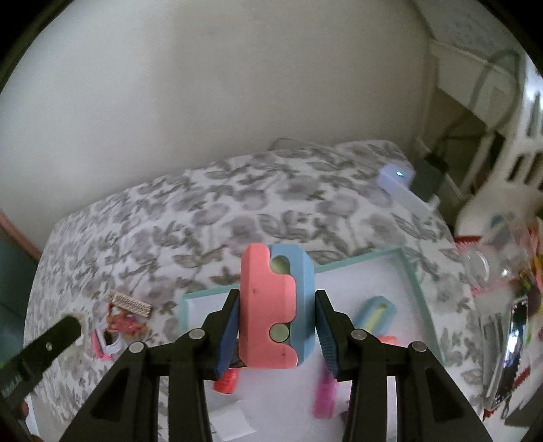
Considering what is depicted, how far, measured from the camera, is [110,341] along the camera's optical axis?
0.241 m

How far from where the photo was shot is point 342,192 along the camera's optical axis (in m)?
0.330

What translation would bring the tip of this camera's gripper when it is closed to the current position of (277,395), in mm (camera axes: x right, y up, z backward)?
(2, -139, -59)

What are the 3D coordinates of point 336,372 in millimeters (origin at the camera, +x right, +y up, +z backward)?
(23, -49, -64)

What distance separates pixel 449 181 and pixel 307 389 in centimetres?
44.5

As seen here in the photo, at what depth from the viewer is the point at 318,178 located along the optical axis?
35.5 centimetres

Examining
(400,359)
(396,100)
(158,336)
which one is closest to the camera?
(400,359)

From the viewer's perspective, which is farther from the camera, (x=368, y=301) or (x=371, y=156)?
(x=371, y=156)

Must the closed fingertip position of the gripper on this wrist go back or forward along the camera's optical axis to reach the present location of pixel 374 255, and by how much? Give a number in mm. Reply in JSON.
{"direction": "forward", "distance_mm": 108}

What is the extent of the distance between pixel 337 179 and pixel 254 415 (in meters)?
0.378

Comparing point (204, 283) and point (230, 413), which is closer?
point (230, 413)

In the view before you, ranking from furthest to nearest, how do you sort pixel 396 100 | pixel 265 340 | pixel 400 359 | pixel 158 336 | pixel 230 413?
1. pixel 396 100
2. pixel 158 336
3. pixel 230 413
4. pixel 265 340
5. pixel 400 359

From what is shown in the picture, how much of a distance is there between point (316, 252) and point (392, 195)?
0.172 metres

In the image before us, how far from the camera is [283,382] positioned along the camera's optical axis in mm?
196

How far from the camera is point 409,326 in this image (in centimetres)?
20.1

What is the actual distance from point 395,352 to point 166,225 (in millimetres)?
393

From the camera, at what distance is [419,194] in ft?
0.863

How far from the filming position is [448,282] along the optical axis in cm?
21.9

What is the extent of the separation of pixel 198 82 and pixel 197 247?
1.068 feet

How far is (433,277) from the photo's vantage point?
0.749ft

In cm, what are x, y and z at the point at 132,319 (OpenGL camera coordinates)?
(-21.9, -12.2, -24.8)

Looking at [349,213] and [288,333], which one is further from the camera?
[349,213]

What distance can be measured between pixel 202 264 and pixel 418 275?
311 mm

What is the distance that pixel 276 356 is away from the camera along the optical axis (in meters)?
0.094

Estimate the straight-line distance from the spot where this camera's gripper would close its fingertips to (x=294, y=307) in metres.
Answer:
0.027

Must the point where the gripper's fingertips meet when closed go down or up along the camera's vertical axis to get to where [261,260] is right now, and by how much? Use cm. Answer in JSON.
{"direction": "up", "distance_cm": 2.5}

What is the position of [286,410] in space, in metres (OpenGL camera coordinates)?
(0.013, -0.191, -0.177)
